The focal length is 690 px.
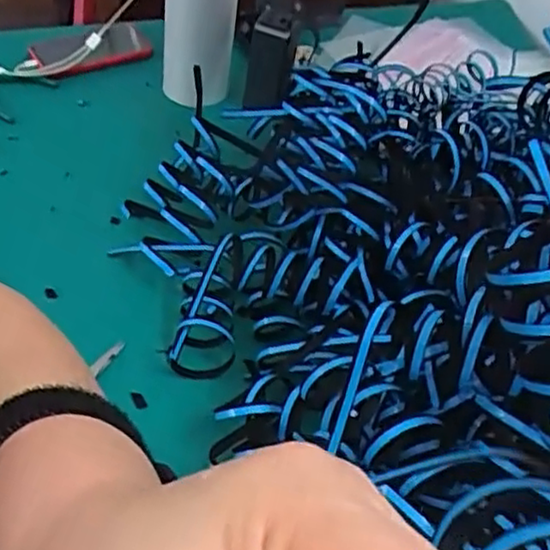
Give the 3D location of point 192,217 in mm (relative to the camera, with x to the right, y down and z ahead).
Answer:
(-90, -63, 744)

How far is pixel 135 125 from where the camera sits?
86.5cm

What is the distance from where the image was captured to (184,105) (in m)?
0.916

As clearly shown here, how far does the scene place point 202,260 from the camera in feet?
2.376

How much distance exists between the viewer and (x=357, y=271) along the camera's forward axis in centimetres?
65.5

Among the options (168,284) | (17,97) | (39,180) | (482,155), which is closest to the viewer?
(482,155)

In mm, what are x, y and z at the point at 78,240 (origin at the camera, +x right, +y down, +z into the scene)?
(-216, -38, 743)

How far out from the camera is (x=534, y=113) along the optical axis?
65.4 cm

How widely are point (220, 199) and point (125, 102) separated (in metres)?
0.251

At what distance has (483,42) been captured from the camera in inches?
44.55

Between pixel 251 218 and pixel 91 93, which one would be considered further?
pixel 91 93

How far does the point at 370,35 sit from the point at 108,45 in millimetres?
437

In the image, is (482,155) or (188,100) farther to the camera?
(188,100)

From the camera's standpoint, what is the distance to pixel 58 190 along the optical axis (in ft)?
2.546

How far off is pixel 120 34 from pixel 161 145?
27.3 centimetres

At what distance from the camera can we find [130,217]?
2.470 feet

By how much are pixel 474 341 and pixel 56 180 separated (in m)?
0.534

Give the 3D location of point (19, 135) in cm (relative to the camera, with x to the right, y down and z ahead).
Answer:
(-31.8, -17.3, 82.9)

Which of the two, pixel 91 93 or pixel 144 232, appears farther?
pixel 91 93

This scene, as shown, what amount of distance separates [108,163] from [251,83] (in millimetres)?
245

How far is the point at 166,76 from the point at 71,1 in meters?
1.264

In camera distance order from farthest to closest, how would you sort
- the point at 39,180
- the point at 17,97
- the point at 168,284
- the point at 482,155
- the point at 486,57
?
the point at 486,57, the point at 17,97, the point at 39,180, the point at 168,284, the point at 482,155

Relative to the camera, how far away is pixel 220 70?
0.904 metres
